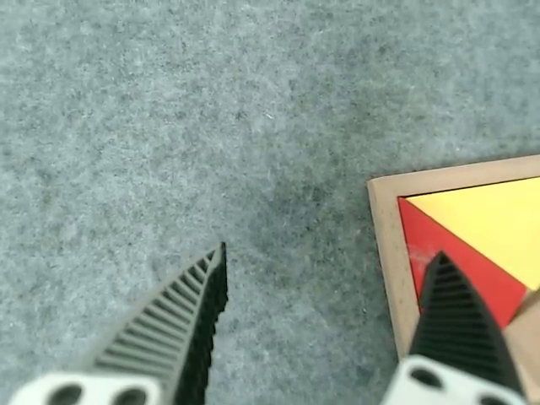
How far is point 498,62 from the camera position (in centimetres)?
17.4

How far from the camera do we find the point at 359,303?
0.164m

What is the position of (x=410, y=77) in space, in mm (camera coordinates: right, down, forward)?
(67, -55, 174)

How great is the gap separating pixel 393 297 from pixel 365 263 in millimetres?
17

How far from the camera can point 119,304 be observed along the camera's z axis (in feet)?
0.534

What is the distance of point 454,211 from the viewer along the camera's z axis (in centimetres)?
15.5

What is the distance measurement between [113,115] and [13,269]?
0.079 meters

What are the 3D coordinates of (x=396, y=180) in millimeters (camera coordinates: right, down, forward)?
(56, -8, 160)

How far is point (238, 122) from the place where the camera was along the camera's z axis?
17.3 cm

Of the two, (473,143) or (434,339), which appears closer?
(434,339)

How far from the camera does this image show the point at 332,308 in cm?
16.3

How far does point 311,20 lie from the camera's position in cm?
17.7

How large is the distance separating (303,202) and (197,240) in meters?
0.049

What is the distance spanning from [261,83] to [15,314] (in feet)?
0.477

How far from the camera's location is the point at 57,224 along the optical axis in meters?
0.167

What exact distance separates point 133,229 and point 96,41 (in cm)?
8.8

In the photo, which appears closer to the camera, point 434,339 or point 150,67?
point 434,339

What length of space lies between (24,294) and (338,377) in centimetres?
13.7

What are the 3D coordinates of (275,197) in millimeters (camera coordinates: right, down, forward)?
(6, -1, 169)

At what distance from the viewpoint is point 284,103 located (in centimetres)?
17.4
